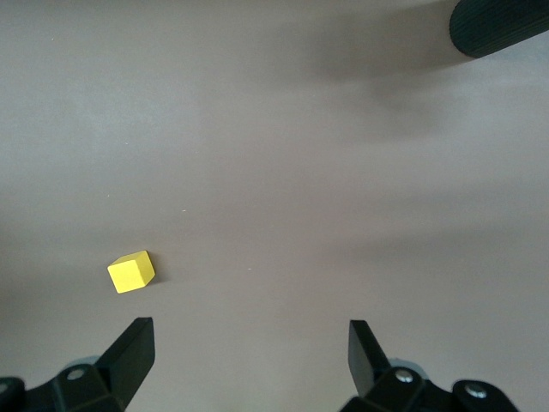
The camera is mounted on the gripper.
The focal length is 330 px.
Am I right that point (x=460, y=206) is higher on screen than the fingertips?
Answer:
Yes.
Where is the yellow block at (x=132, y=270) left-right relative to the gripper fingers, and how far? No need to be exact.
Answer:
Close to 0.22 meters to the left.
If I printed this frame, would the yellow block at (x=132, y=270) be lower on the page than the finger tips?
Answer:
No.
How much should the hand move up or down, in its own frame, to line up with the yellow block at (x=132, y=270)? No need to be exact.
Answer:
Go 0.08 meters down.
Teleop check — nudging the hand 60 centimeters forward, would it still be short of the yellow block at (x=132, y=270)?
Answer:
No.
